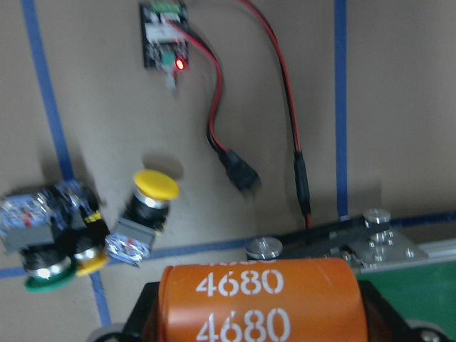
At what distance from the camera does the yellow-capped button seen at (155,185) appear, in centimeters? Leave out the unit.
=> 26.4
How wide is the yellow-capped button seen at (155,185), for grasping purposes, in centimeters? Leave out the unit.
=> 3.8
